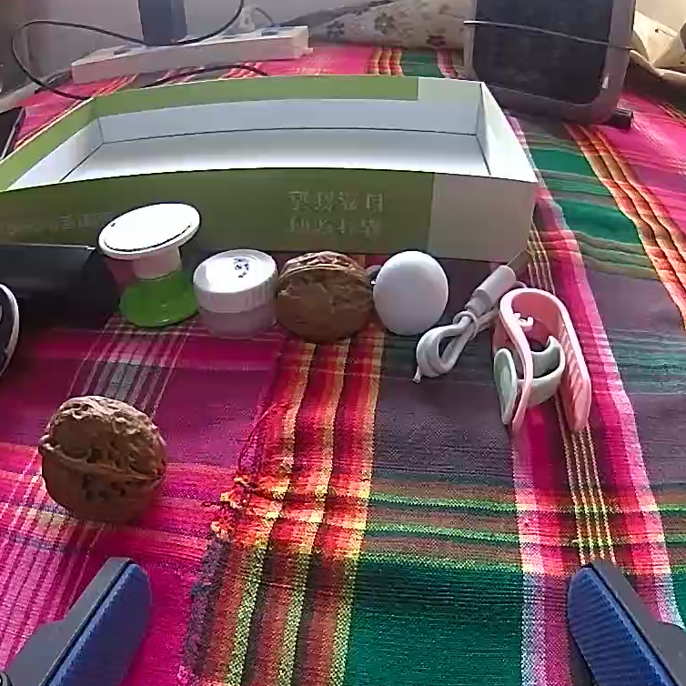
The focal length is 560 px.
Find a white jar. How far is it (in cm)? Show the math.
Location: (234, 292)
Edge pixels: (195, 293), (271, 293)
Size in the image = 271 - 195 = 76 px
Real size ≈ 2.3 cm
Distance = focal length * real size / size in the image = 560 * 2.3 / 76 = 16.9 cm
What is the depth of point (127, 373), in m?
0.163
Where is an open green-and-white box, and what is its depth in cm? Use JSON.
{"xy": [268, 206], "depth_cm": 19.1}
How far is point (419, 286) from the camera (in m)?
0.162
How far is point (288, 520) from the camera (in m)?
0.127
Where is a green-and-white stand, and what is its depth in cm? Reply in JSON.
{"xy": [152, 265], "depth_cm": 16.6}
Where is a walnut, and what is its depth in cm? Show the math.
Location: (325, 297)
Edge pixels: (273, 303), (370, 290)
Size in the image = sqrt((370 - 273)^2 + (303 - 290)^2) = 98 px
Real size ≈ 2.9 cm
Distance = focal length * real size / size in the image = 560 * 2.9 / 98 = 16.6 cm
